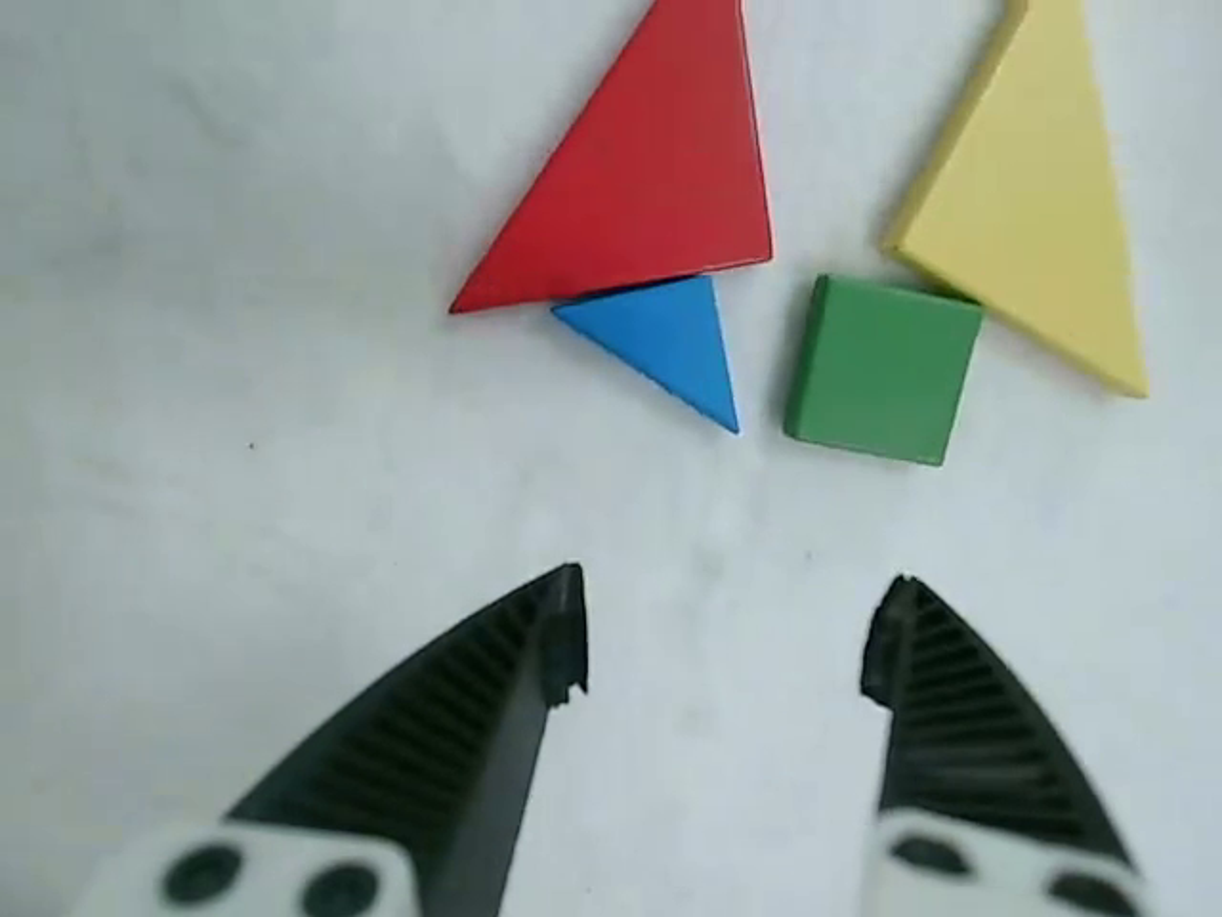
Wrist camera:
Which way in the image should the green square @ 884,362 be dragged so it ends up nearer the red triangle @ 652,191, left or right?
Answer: left
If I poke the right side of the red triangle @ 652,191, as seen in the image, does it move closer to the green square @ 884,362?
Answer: no
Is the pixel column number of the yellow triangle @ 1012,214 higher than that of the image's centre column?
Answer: yes
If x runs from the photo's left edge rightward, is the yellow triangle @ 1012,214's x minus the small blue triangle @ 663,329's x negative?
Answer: no
